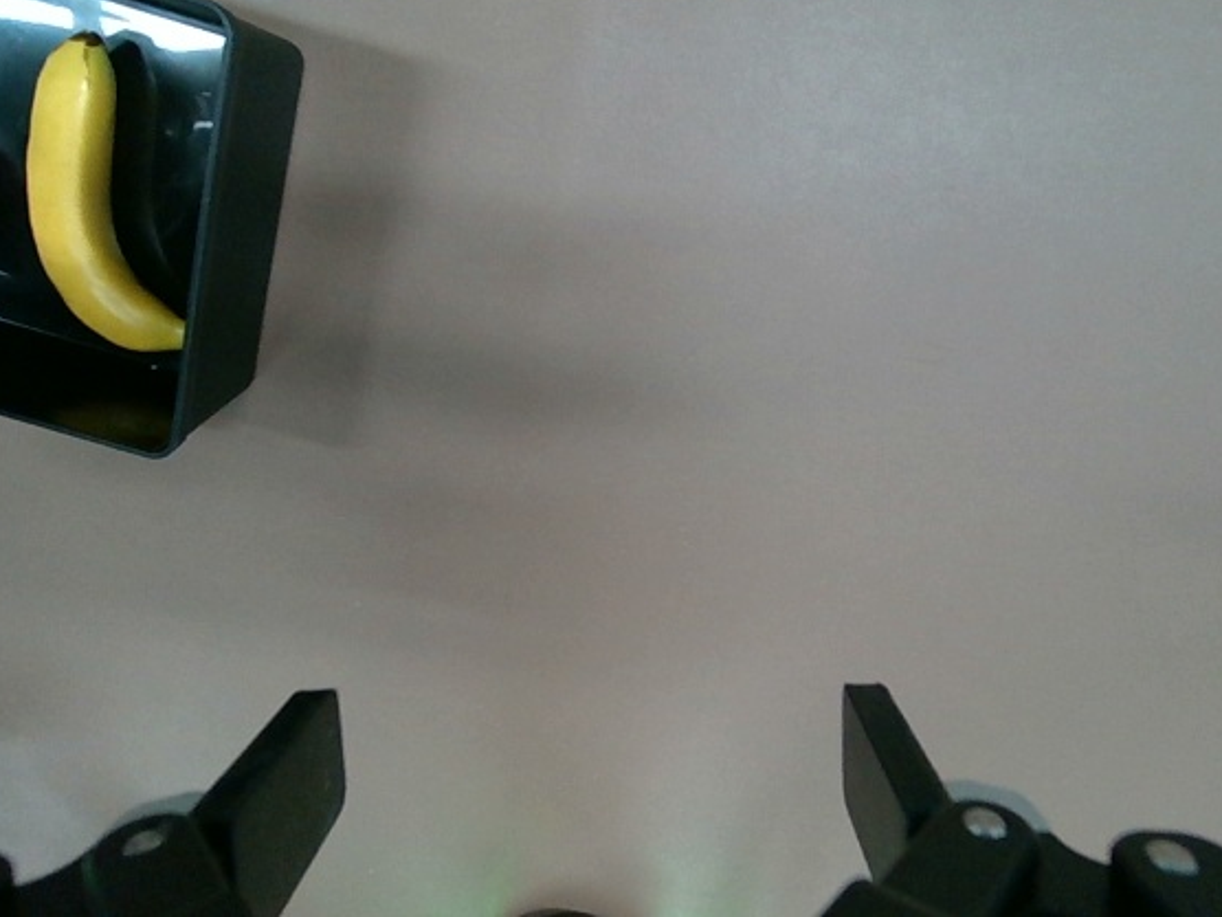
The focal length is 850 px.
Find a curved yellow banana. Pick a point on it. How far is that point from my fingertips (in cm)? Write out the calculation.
Where the fingertips would meet: pixel (593, 702), depth ~ 16.4 cm
Curved yellow banana: pixel (75, 102), depth ~ 47.7 cm
Ahead = object depth - fingertip depth = 47.7 - 16.4 = 31.3 cm
Right of the fingertips ~ -31.4 cm
Down from the fingertips ~ -22.4 cm
Distance = sqrt(ahead**2 + right**2 + down**2) = sqrt(31.3**2 + (-31.4)**2 + (-22.4)**2) = 49.7 cm
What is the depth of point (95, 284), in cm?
50.3
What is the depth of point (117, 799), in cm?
66.2
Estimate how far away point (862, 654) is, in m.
0.59
